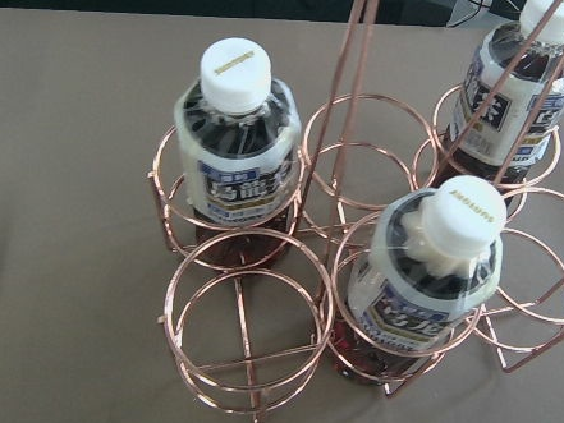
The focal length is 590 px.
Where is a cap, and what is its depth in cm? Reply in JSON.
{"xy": [237, 77], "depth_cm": 25.8}
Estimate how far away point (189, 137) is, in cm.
28.5
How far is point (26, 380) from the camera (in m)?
0.380
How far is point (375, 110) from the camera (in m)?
0.538
